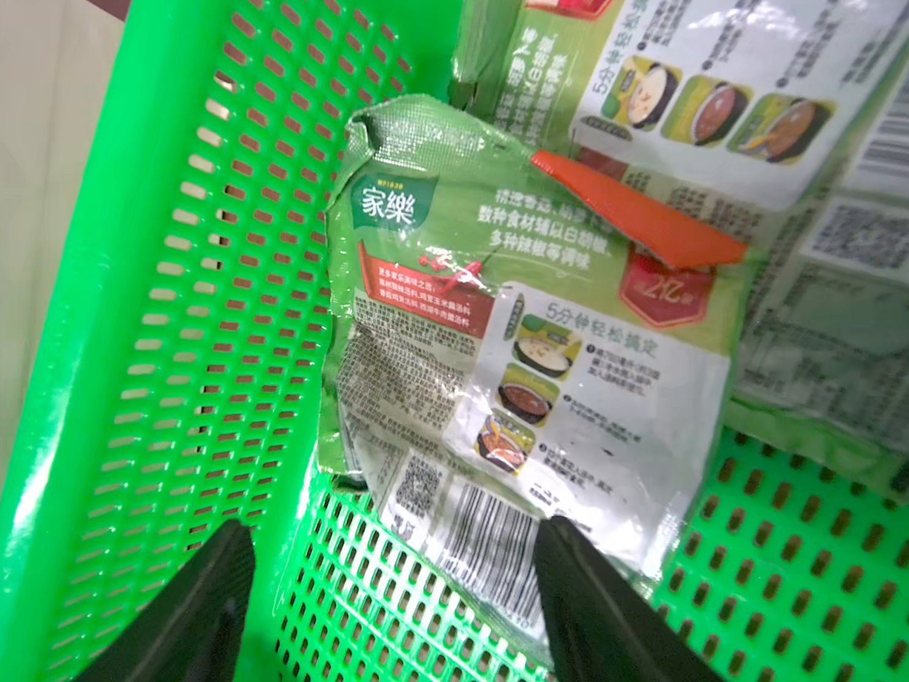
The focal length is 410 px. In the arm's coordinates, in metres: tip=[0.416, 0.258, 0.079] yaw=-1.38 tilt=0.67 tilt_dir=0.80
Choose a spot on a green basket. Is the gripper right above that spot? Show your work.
Green basket: pixel (820, 584)
Spot straight below the gripper: (442, 498)
Offset right in the image: about 0.097 m
Offset up in the image: about -0.019 m
Image right, in the arm's axes = (cos(yaw), sin(yaw)) = (cos(-1.38), sin(-1.38)) = (0.190, -0.982)
Image up, in the arm's axes = (-sin(yaw), cos(yaw)) = (0.982, 0.190)
Move = offset right * image right + offset up * image up = 0.097 * (0.190, -0.982) + (-0.019) * (0.982, 0.190) = (0.000, -0.099) m
Goal = tip + move = (0.416, 0.258) + (0.000, -0.099) = (0.416, 0.159) m
Distance to move = sqrt(0.000^2 + (-0.099)^2) = 0.099 m
Lined up (within 0.02 m)? 0.099 >= 0.02, so no
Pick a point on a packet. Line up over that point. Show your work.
Packet: pixel (529, 361)
Spot straight below the gripper: (442, 498)
Offset right in the image: about 0.027 m
Offset up in the image: about 0.039 m
Image right, in the arm's axes = (cos(yaw), sin(yaw)) = (cos(-1.38), sin(-1.38)) = (0.190, -0.982)
Image up, in the arm's axes = (-sin(yaw), cos(yaw)) = (0.982, 0.190)
Move = offset right * image right + offset up * image up = 0.027 * (0.190, -0.982) + 0.039 * (0.982, 0.190) = (0.043, -0.019) m
Goal = tip + move = (0.416, 0.258) + (0.043, -0.019) = (0.459, 0.239) m
Distance to move = sqrt(0.043^2 + (-0.019)^2) = 0.047 m
Lined up before the move (within 0.02 m)? 0.047 >= 0.02, so no
